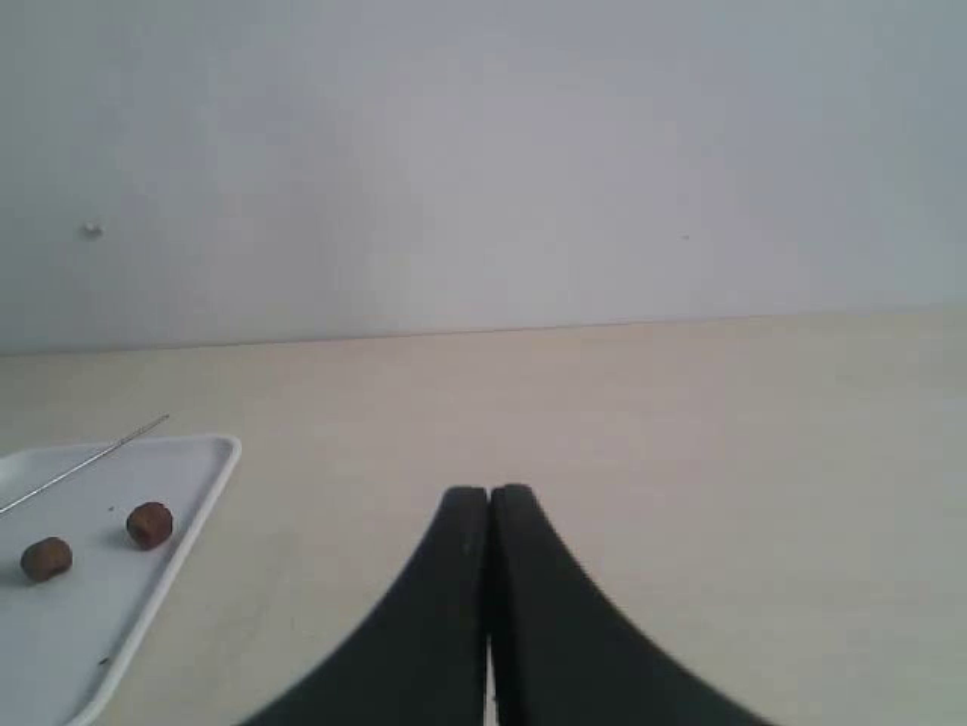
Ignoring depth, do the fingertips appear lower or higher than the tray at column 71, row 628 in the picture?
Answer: higher
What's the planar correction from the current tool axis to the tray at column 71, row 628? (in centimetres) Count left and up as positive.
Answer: [+21.4, -21.0]
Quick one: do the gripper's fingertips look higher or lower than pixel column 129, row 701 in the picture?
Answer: higher
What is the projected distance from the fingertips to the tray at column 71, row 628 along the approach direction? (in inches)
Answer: 8.6
